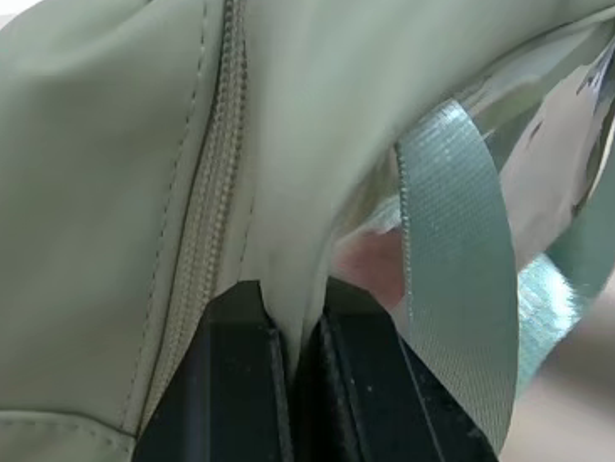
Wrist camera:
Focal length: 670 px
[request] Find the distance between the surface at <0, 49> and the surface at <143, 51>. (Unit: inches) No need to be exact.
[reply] I'd say 1 in.
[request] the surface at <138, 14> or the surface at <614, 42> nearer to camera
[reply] Going with the surface at <138, 14>.
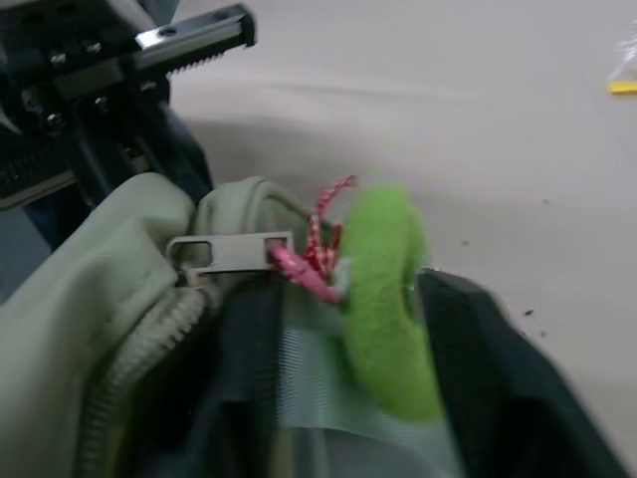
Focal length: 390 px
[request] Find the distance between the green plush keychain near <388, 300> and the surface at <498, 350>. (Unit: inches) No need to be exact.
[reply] I'd say 1 in.
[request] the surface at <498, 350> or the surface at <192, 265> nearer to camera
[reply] Going with the surface at <498, 350>.
